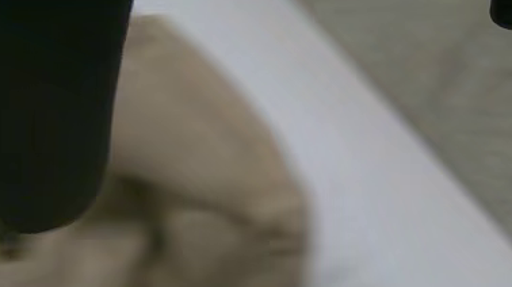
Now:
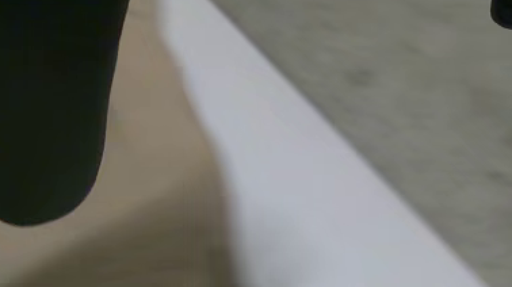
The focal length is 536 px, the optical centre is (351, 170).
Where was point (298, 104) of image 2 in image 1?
[465, 205]
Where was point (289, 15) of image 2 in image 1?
[460, 123]
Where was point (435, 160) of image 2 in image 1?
out of view
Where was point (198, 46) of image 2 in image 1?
[379, 152]
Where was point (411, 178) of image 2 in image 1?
out of view
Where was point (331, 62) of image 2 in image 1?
[498, 167]
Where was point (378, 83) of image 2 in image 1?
out of view
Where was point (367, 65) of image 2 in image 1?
out of view
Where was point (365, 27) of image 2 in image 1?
out of view
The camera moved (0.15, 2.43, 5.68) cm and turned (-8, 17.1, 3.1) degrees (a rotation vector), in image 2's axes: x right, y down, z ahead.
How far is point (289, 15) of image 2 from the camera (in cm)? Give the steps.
In image 1: (460, 123)
Lens distortion: small
Without the rotation = (460, 123) rotated by (8, -17.1, -3.1) degrees = (294, 45)
Parallax in y = 45 − 15 = 30 px
Pixels from centre = 45 − 170 = -125 px
Depth = (focal length × move down − pixels from centre × move ahead) ÷ parallax = (536 × 2.43 − (-125) × 5.68) ÷ 30 = (1302.48 − (-710)) ÷ 30 = 2012.48 ÷ 30 = 67.1 cm
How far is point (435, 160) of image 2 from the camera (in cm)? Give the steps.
In image 1: out of view, so can't triangulate
Depth by eye ≈ 66.3 cm
